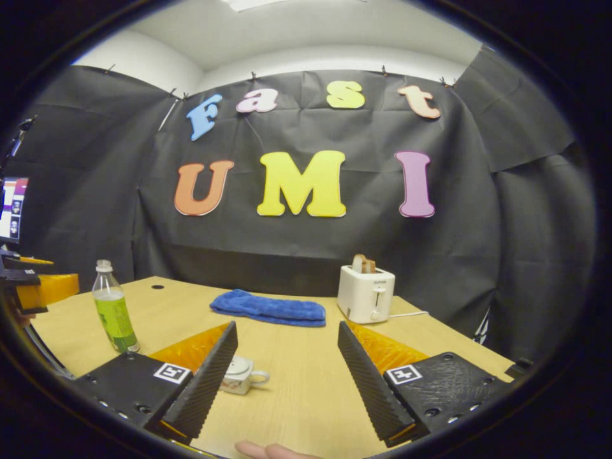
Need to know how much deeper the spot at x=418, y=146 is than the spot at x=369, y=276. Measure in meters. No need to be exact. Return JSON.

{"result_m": 0.17}

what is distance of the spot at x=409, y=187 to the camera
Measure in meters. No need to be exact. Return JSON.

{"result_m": 0.69}

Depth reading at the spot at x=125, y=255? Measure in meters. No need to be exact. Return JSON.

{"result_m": 0.77}

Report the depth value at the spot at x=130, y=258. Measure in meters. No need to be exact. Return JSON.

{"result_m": 0.80}

